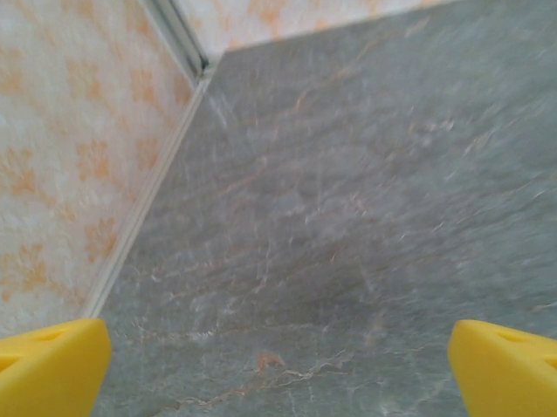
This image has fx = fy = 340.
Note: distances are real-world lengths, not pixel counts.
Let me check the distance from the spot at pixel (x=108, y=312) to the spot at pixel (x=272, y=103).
11.2 in
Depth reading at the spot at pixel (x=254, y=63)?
18.9 in
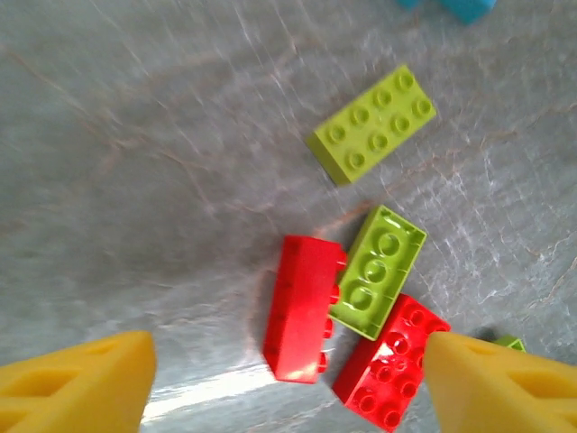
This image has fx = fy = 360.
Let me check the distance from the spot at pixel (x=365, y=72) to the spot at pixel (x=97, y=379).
7.6 in
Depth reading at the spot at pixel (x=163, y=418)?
6.7 in
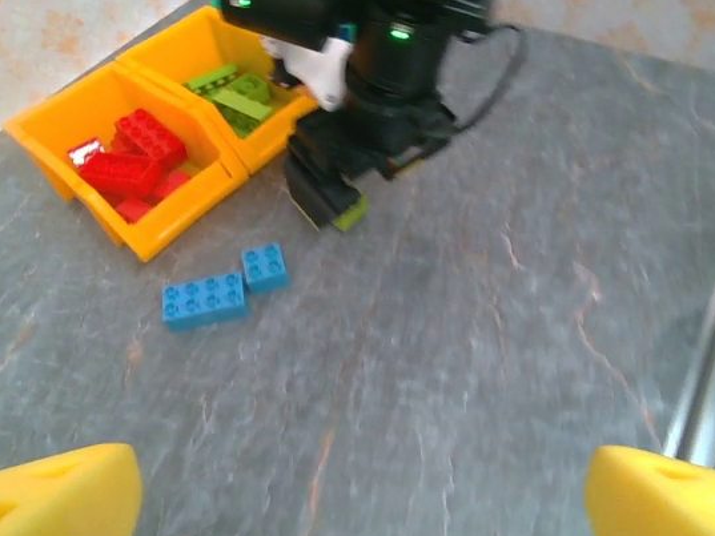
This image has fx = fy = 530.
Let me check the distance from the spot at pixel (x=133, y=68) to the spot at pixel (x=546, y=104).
16.1 in
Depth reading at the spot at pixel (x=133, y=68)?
19.3 in
